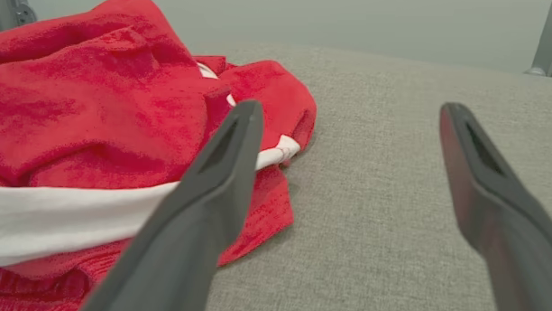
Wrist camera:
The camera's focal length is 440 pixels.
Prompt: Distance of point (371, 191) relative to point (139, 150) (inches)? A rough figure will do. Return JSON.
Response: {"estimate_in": 6}

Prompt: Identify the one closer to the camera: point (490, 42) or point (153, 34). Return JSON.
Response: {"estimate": "point (153, 34)"}

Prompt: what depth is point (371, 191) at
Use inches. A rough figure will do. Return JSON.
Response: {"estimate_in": 11}

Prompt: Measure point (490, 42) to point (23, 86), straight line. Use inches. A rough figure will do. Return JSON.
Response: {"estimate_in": 27}

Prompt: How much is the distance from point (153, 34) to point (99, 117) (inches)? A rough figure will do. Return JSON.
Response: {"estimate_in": 3}

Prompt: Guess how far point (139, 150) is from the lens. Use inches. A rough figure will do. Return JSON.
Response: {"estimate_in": 9}

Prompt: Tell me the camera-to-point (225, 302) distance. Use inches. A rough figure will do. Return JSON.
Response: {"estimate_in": 9}

